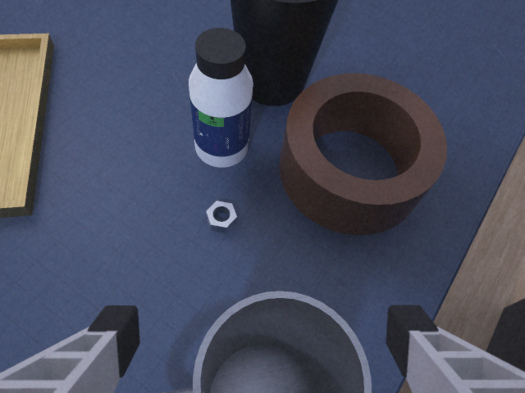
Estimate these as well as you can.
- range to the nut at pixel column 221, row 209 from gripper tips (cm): 20.9
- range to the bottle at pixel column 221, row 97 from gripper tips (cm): 19.1
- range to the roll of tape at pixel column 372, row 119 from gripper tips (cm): 26.8
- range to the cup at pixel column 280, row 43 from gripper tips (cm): 23.8
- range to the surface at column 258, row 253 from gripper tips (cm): 19.8
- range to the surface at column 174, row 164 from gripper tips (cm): 24.4
